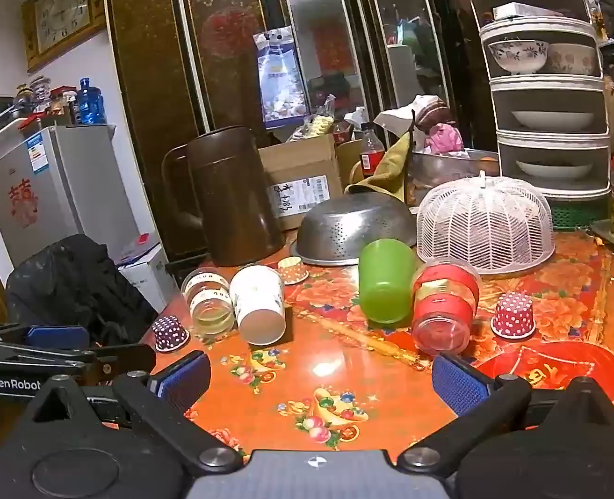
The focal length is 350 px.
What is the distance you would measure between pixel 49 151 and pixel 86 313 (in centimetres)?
69.5

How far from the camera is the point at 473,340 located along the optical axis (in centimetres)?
30.7

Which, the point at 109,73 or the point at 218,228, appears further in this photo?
the point at 109,73

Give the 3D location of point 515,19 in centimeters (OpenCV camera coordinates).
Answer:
(31.8, -36.9, 38.5)

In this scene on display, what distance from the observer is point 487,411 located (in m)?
0.062

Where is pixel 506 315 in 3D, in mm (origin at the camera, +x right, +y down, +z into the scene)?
(188, 60, 287)

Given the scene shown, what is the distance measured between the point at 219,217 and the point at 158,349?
295 mm

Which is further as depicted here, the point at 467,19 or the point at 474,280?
the point at 467,19

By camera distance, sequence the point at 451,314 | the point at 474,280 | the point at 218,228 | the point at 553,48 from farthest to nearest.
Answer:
1. the point at 218,228
2. the point at 553,48
3. the point at 474,280
4. the point at 451,314

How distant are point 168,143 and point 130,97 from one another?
0.252 metres

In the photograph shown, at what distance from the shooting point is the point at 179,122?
115.5cm

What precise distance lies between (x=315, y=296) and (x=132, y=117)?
110.6 centimetres

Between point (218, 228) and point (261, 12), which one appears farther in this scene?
point (261, 12)

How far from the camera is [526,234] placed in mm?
380

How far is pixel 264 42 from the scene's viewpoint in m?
1.054

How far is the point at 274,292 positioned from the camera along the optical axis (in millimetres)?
391

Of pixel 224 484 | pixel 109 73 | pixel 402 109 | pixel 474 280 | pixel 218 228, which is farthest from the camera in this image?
pixel 109 73

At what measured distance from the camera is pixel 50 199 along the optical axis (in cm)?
114.3

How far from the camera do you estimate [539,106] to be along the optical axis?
456mm

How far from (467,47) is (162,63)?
3.651 feet

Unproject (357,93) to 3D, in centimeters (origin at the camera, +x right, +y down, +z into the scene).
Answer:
(17.4, -55.7, 114.3)

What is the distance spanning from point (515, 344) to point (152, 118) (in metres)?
1.295

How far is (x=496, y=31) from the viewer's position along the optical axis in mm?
431
